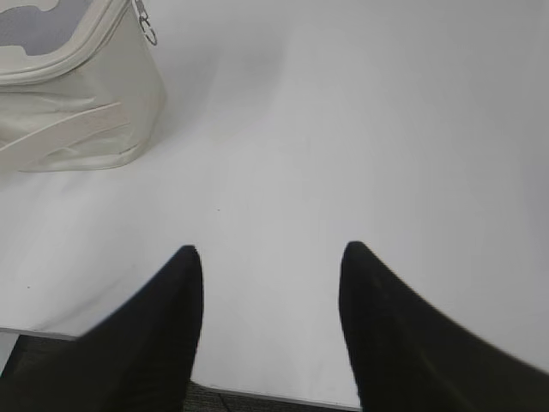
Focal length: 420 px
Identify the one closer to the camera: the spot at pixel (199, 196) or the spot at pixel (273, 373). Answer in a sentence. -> Of the spot at pixel (199, 196) and the spot at pixel (273, 373), the shallower in depth is the spot at pixel (273, 373).
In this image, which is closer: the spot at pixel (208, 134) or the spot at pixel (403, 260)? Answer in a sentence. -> Looking at the spot at pixel (208, 134) and the spot at pixel (403, 260), what sits nearer the lens is the spot at pixel (403, 260).
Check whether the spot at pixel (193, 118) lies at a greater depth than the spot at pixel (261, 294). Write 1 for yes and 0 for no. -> 1
